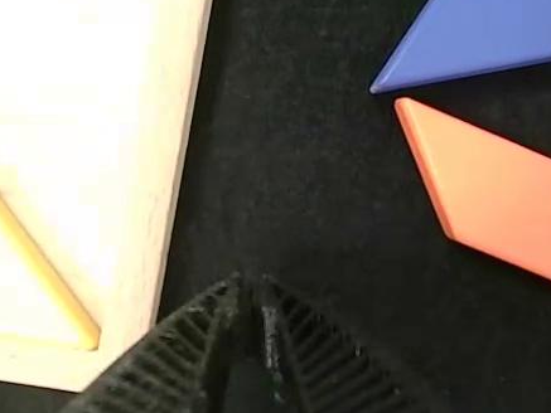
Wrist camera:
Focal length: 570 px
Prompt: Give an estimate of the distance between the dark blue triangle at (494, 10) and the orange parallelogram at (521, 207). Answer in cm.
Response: 4.6 cm

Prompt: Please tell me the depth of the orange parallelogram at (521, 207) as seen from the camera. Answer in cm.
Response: 13.1 cm

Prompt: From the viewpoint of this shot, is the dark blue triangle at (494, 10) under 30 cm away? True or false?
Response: True

